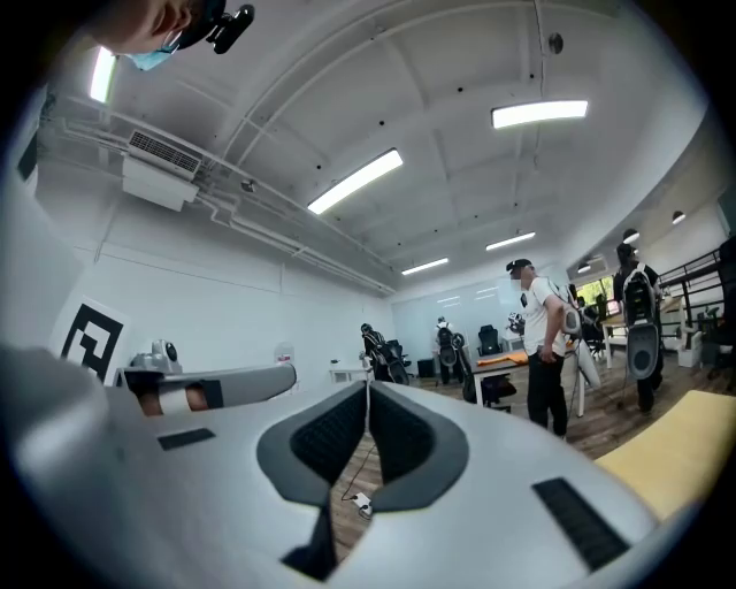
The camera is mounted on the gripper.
- please estimate depth for the surface at (x=225, y=312)
- 6.6 feet
- I'd like to know how much farther the surface at (x=409, y=364) is than the surface at (x=275, y=290) from where the camera is.
- 7.9 feet
- camera to the surface at (x=261, y=236) distance pls
- 7.5 feet
- Is the camera closer to the surface at (x=267, y=316) than to the surface at (x=435, y=303)?
- yep
- How far is the surface at (x=283, y=169) from me, looking through this camera?
- 7.0 feet
- how far apart the surface at (x=409, y=364) and the surface at (x=225, y=312)
- 16.1 feet
